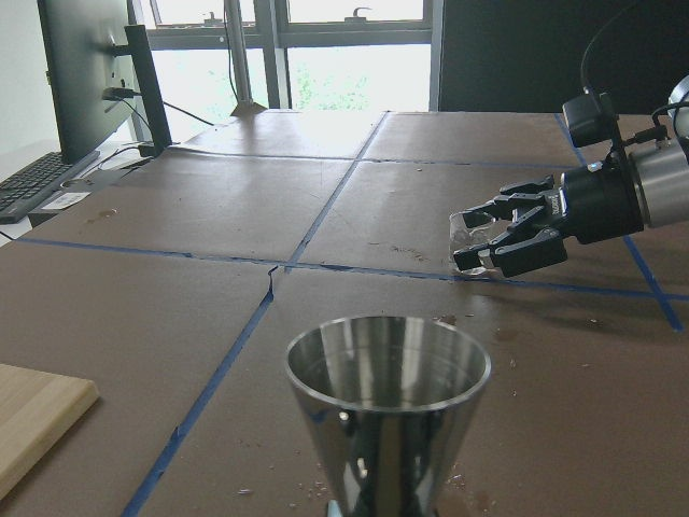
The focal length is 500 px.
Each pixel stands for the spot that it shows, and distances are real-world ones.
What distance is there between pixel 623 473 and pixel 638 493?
0.052 feet

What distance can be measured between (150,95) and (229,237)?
0.565 m

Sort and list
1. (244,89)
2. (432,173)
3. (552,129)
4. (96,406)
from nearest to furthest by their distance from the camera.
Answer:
(96,406) < (432,173) < (552,129) < (244,89)

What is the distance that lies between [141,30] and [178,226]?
53.9cm

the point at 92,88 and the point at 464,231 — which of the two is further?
the point at 92,88

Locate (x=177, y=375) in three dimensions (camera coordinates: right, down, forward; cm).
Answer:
(-14.6, 9.9, 43.5)

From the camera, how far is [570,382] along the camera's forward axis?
41.0 centimetres

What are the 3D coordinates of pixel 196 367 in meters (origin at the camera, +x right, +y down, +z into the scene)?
(-0.131, 0.094, 0.443)

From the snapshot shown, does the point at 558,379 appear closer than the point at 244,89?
Yes

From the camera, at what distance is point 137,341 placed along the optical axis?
1.568 feet

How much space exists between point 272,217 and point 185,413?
0.375 meters

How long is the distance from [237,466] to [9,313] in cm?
34.3

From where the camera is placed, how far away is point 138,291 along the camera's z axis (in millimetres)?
558

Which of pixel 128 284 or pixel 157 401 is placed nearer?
pixel 157 401

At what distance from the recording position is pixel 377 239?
2.128ft

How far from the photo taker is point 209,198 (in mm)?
793

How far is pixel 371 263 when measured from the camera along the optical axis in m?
0.596

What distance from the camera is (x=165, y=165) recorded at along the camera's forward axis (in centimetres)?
95.0

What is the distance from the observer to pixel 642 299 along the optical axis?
507 millimetres

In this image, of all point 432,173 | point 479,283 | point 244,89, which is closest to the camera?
point 479,283

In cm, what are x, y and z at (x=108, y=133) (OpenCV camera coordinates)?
(-47.7, -25.8, 100.6)

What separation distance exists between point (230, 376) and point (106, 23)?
879 millimetres

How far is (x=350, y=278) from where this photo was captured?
1.863 ft
